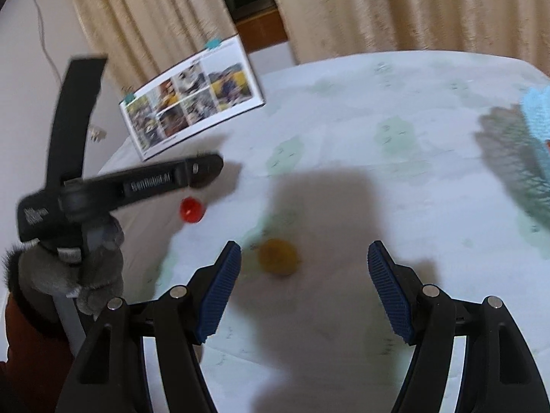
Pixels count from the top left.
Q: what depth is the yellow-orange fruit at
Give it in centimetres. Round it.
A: about 15 centimetres
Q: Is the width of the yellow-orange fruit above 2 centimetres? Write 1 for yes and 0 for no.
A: 1
